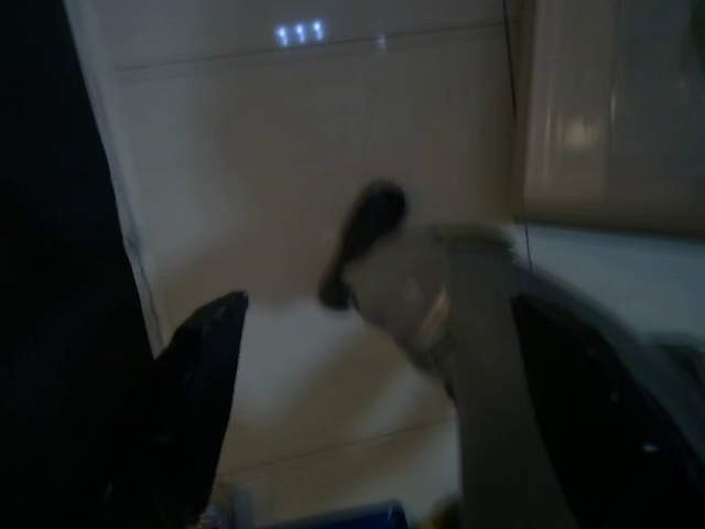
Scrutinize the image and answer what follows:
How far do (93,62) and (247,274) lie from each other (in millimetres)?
306

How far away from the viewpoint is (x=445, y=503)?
2.473ft

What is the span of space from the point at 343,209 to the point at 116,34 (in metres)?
0.34

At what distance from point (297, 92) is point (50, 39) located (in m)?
0.28

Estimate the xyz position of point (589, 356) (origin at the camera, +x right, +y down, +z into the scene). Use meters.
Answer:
(0.042, 0.017, 0.081)

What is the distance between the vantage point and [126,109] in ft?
1.77

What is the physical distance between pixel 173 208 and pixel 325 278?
0.721ft

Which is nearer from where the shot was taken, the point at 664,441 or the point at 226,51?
the point at 664,441

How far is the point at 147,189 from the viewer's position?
0.57 meters

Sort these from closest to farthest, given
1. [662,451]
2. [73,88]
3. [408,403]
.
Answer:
[662,451] < [73,88] < [408,403]

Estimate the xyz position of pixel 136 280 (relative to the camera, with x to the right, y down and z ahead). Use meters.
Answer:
(-0.289, 0.025, 0.587)

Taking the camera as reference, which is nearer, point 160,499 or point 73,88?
point 160,499

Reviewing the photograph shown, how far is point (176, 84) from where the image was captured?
0.54 metres

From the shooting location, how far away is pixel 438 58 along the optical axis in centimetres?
59.1

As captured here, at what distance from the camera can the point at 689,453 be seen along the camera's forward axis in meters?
0.07

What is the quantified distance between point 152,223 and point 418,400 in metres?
0.47

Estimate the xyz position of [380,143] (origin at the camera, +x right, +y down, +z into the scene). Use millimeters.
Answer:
(33, -157, 600)

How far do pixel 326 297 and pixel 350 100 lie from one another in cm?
26.5

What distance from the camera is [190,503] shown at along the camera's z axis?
7.5 cm

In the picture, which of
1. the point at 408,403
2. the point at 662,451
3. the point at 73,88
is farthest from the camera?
the point at 408,403

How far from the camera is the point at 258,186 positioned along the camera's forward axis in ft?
1.93

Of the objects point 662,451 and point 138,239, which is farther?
point 138,239

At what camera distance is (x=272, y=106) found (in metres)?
0.57
